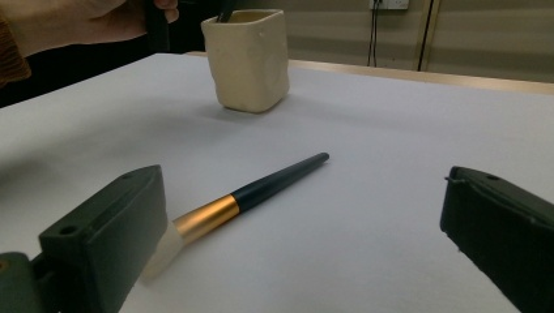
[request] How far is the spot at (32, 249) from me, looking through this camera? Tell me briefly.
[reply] The z-distance from the camera to the spot at (32, 249) is 21.4 cm.
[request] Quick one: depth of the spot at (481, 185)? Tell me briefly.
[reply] The spot at (481, 185) sits 7.3 cm from the camera.
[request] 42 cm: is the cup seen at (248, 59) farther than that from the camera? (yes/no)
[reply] no
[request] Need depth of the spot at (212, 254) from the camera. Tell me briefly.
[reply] The spot at (212, 254) has a depth from the camera of 19.5 cm.
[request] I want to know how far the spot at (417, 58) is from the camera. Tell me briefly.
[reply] From the lens, the spot at (417, 58) is about 134.6 cm away.
